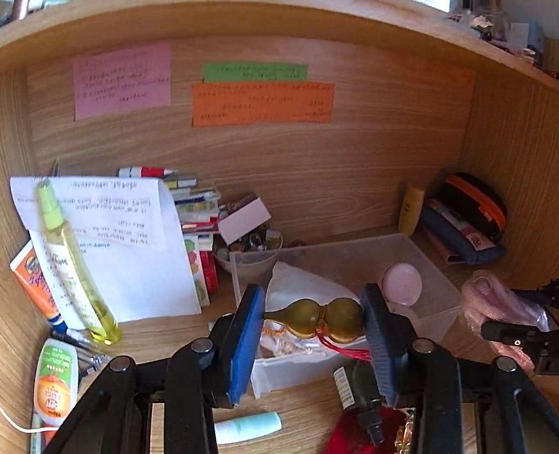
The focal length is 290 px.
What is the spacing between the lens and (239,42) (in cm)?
31.8

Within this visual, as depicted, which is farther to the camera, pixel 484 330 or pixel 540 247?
pixel 540 247

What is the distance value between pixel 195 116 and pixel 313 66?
0.181m

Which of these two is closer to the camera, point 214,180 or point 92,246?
point 92,246

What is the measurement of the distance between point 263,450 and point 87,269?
26.0 centimetres

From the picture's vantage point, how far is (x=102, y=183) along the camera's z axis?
215mm

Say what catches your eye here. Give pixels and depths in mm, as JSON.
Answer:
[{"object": "dark green bottle", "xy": [359, 387], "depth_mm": 232}, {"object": "red pouch", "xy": [359, 443], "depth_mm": 205}, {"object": "cluttered shelf", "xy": [239, 8], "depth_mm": 192}, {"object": "pale mint tube", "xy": [248, 427], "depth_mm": 224}, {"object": "small brass-coloured gourd charm", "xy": [318, 319], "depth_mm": 107}]

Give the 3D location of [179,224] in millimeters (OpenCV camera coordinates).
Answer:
(-106, -2, 288)

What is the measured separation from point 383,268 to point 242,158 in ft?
0.901

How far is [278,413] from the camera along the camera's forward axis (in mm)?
249

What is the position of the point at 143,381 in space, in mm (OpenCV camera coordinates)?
(-41, 45, 68)

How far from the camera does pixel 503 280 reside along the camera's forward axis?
396 millimetres

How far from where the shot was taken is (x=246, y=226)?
0.385 metres

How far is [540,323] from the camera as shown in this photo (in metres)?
0.167

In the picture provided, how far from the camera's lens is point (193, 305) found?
356 mm

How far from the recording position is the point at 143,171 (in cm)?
36.2

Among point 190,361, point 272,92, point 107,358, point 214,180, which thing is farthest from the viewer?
point 214,180

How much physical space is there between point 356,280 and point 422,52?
37.2cm
